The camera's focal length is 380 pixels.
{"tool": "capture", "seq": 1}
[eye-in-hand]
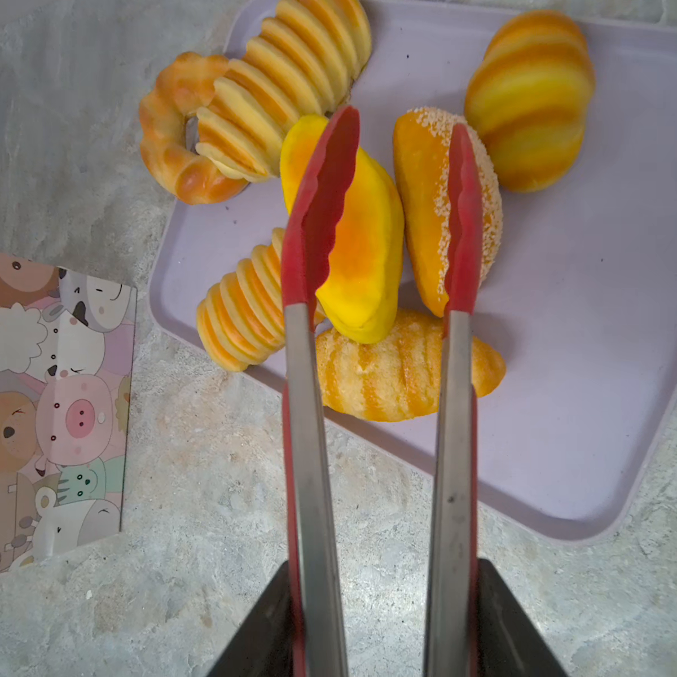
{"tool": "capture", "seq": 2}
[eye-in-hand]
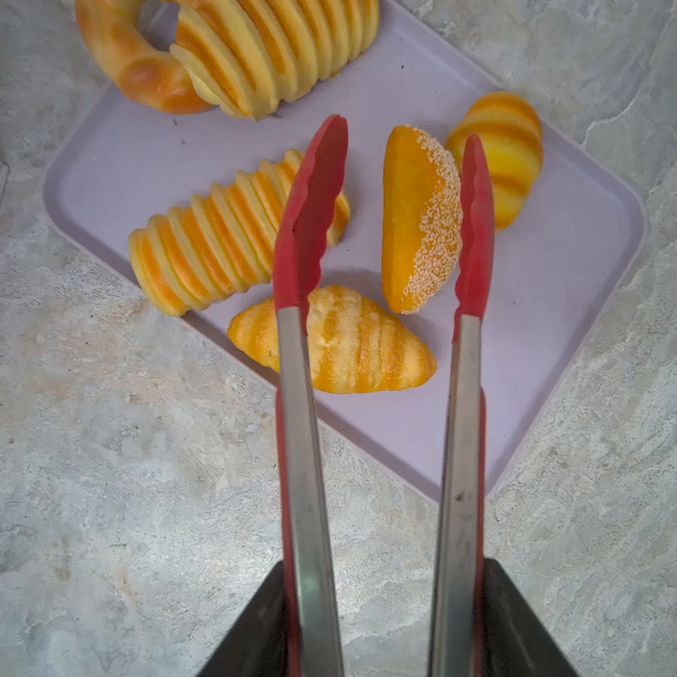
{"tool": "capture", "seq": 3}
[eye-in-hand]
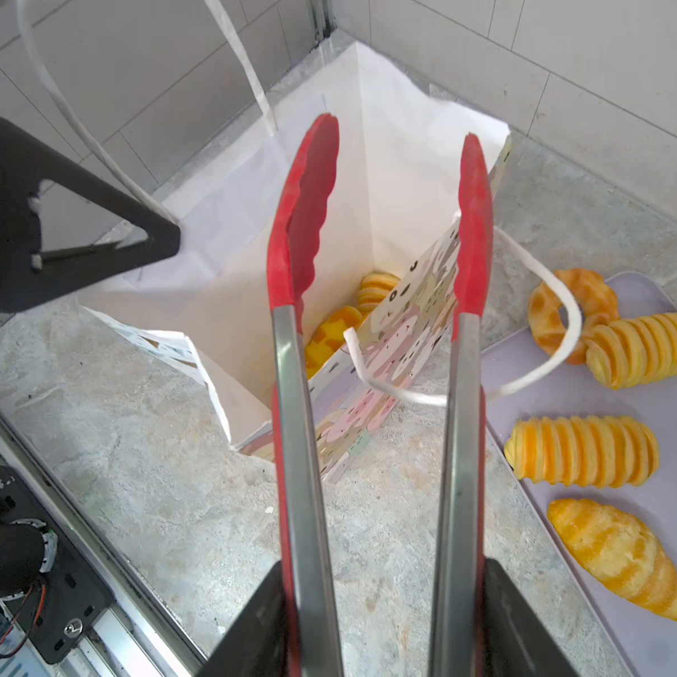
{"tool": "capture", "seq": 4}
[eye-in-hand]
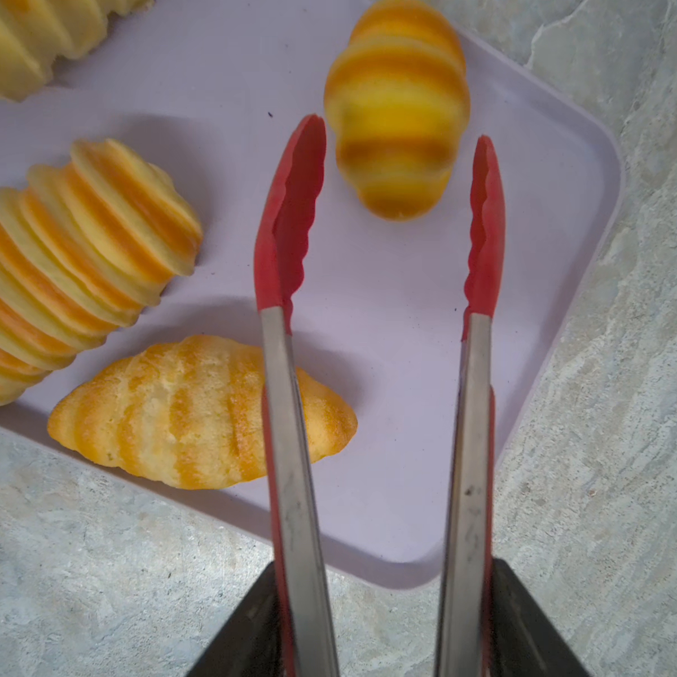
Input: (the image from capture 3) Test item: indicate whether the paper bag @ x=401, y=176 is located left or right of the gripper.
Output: Going by the photo, right.
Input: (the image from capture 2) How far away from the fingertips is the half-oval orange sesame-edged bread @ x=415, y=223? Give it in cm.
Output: roughly 18.8 cm
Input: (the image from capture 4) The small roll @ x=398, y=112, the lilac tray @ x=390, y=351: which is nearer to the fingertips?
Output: The lilac tray.
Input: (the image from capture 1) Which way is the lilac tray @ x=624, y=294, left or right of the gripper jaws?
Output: Right, no doubt.
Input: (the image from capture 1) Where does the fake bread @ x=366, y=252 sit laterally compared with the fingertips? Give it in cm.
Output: 0.7 cm left to line up with the fake bread @ x=366, y=252.
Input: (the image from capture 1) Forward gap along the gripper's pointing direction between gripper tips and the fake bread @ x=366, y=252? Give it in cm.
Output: That'd be 13.4 cm.
